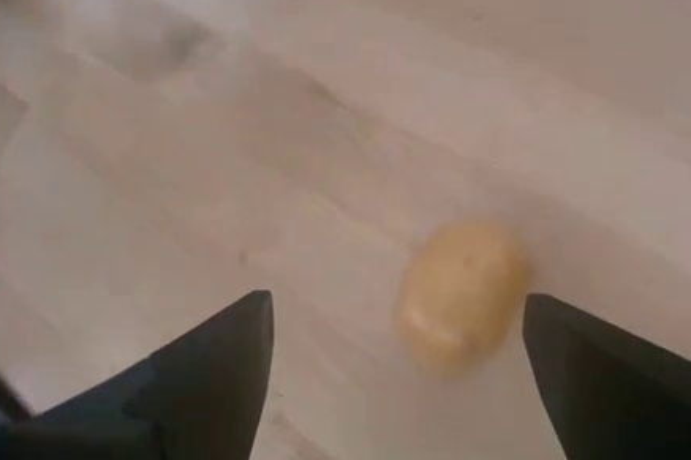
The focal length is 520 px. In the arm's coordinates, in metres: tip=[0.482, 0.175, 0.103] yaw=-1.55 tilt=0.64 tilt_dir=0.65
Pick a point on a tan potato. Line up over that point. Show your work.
Tan potato: at (468, 271)
Going straight down, the gripper lands at: (481, 304)
Gap right in the picture ≈ -0.004 m
Gap up in the picture ≈ 0.011 m
Picture right, in the arm's axes = (cos(yaw), sin(yaw)) = (cos(-1.55), sin(-1.55)) = (0.021, -1.000)
Picture up, in the arm's axes = (-sin(yaw), cos(yaw)) = (1.000, 0.021)
Move = gap right * picture right + gap up * picture up = -0.004 * (0.021, -1.000) + 0.011 * (1.000, 0.021) = (0.011, 0.004) m
Target = tip + move = (0.482, 0.175) + (0.011, 0.004) = (0.493, 0.179) m
Length of the move = sqrt(0.011^2 + 0.004^2) = 0.012 m
Already lined up (within 0.02 m)? 0.012 < 0.02, so yes
